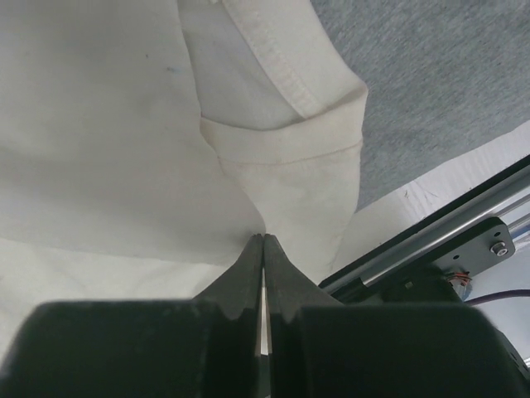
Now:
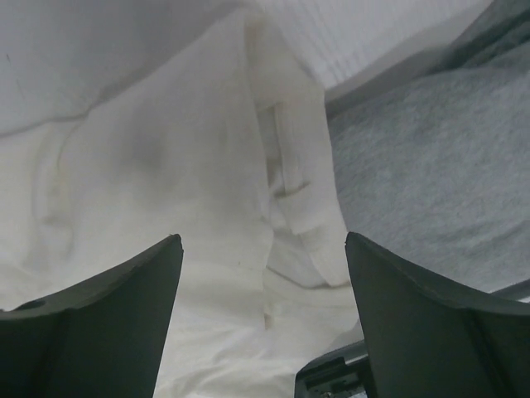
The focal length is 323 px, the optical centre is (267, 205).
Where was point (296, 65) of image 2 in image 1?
out of view
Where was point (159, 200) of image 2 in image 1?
out of view
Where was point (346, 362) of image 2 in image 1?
[364, 283]
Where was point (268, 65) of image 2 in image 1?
out of view
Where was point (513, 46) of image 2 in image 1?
out of view
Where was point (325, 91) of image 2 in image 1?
out of view
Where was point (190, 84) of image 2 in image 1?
out of view
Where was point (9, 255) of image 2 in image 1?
out of view
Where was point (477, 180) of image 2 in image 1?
out of view
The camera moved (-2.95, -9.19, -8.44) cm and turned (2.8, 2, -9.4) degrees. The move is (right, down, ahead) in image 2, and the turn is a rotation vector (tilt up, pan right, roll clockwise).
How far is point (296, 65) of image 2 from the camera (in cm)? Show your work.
Same point in image 1: out of view, so can't triangulate
Depth by eye ≈ 16.6 cm
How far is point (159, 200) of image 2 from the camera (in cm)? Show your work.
Same point in image 1: out of view, so can't triangulate
Depth by eye ≈ 21.3 cm
